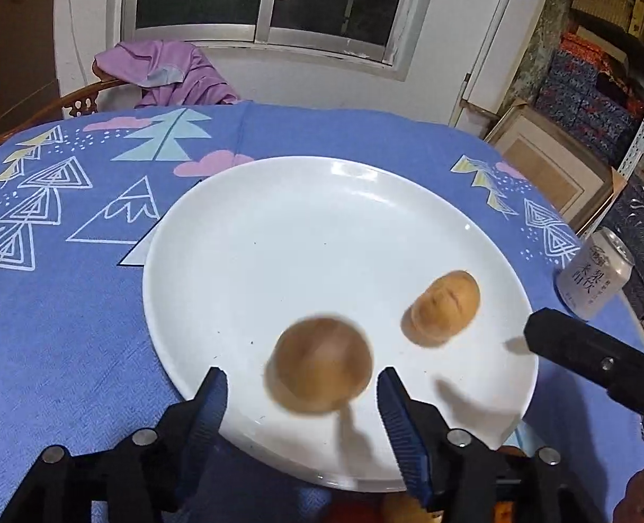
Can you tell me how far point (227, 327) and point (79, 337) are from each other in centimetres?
9.5

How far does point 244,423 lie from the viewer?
0.391 feet

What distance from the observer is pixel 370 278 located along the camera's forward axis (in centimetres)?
22.8

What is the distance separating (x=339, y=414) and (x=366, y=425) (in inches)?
0.60

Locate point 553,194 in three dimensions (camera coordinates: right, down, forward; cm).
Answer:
(88.4, -27.9, 99.5)

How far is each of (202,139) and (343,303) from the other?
250mm

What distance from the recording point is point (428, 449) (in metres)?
0.07

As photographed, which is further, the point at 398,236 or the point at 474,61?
the point at 474,61

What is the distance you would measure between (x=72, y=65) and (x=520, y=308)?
4.821 feet

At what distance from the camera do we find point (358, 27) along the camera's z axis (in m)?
1.11

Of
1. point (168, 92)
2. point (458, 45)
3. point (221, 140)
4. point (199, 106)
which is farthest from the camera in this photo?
point (458, 45)

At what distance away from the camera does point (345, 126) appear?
1.388 ft

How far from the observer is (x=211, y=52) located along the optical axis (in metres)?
1.00

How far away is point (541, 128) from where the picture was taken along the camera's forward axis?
3.483ft

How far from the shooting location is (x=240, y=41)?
106.1cm

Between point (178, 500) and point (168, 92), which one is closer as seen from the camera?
point (178, 500)

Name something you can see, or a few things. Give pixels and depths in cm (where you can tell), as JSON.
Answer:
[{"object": "purple cloth", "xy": [168, 72], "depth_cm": 73.4}, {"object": "white plate", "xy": [306, 242], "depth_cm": 23.7}, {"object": "drink can", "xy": [595, 281]}]

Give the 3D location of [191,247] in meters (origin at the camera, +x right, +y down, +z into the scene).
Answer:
(-0.081, -0.010, 0.192)
